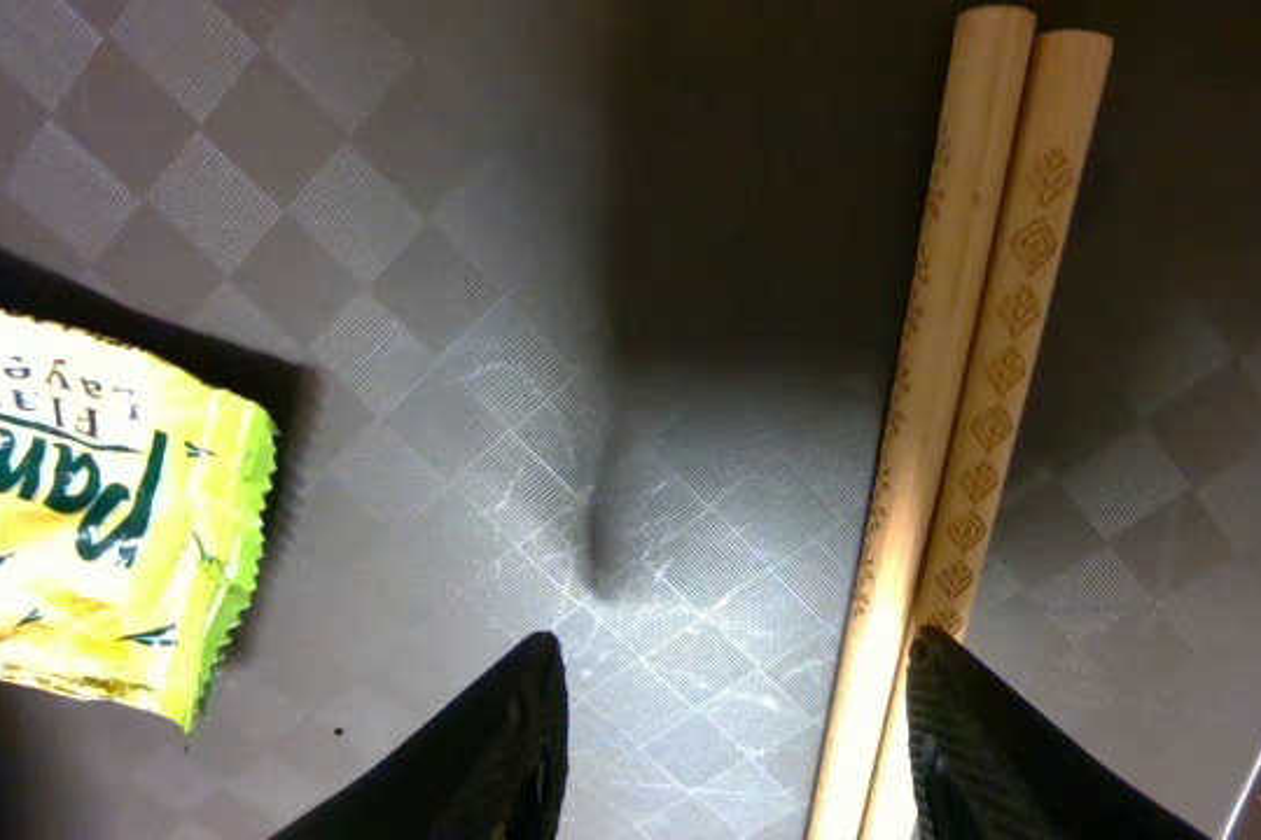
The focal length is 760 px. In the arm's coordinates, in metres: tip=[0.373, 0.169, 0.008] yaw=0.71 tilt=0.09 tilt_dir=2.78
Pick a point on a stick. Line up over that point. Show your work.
Stick: at (972, 183)
Spot straight below the gripper: (724, 614)
Error right in the image ~ 0.027 m
Error up in the image ~ 0.061 m
Image right, in the arm's axes = (cos(yaw), sin(yaw)) = (cos(0.71), sin(0.71)) = (0.758, 0.652)
Image up, in the arm's axes = (-sin(yaw), cos(yaw)) = (-0.652, 0.758)
Move = error right * image right + error up * image up = 0.027 * (0.758, 0.652) + 0.061 * (-0.652, 0.758) = (-0.019, 0.064) m
Target = tip + move = (0.373, 0.169) + (-0.019, 0.064) = (0.354, 0.233) m
Length of the move = sqrt((-0.019)**2 + 0.064**2) = 0.067 m
Lined up to begin with (within 0.02 m)? 0.067 >= 0.02, so no
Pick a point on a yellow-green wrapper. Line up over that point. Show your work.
Yellow-green wrapper: at (127, 453)
Spot straight below the gripper: (724, 614)
Error right in the image ~ -0.082 m
Error up in the image ~ 0.024 m
Image right, in the arm's axes = (cos(yaw), sin(yaw)) = (cos(0.71), sin(0.71)) = (0.758, 0.652)
Image up, in the arm's axes = (-sin(yaw), cos(yaw)) = (-0.652, 0.758)
Move = error right * image right + error up * image up = -0.082 * (0.758, 0.652) + 0.024 * (-0.652, 0.758) = (-0.078, -0.035) m
Target = tip + move = (0.373, 0.169) + (-0.078, -0.035) = (0.295, 0.134) m
Length of the move = sqrt((-0.078)**2 + (-0.035)**2) = 0.085 m
Lined up to begin with (within 0.02 m)? 0.085 >= 0.02, so no
